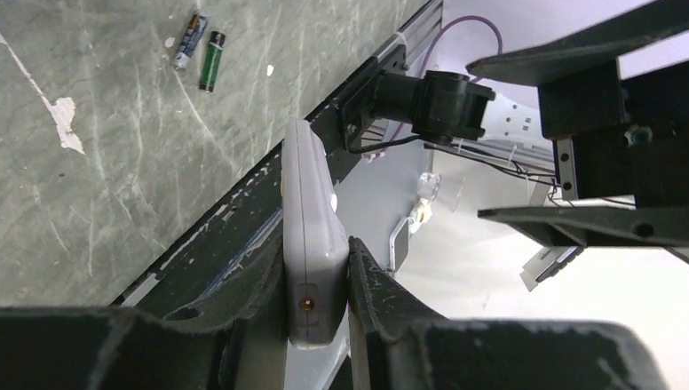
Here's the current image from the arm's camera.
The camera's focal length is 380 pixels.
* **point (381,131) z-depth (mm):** 598
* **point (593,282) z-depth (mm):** 1011
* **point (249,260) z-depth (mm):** 383
